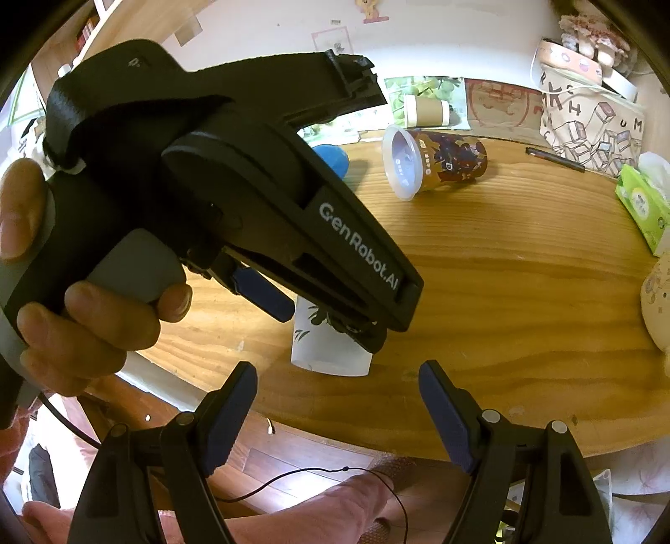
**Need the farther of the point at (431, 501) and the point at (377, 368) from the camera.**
point at (431, 501)

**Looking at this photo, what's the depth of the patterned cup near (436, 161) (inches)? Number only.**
8.8

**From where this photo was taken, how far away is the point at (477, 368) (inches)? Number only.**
6.3

